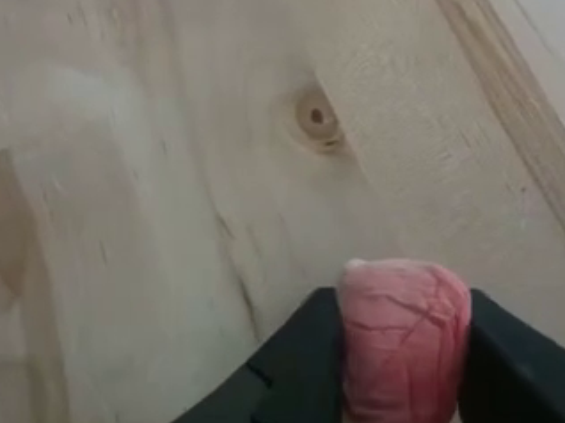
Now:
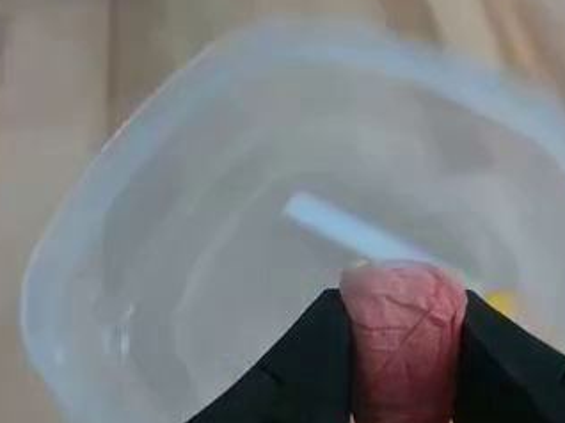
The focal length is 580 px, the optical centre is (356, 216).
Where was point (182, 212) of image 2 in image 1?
out of view
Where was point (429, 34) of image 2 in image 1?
out of view
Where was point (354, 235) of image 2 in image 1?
out of view
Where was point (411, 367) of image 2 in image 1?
moved
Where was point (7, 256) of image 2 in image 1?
out of view
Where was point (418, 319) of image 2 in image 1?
moved
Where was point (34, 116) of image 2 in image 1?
out of view
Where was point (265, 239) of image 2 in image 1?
out of view
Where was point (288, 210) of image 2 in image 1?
out of view
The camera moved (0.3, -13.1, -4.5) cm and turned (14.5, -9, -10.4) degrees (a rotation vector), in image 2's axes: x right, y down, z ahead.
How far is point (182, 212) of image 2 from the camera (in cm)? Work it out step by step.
Same point in image 1: out of view, so can't triangulate
Depth ≈ 23.6 cm
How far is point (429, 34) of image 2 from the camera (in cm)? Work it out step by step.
Same point in image 1: out of view, so can't triangulate
Depth ≈ 28.7 cm
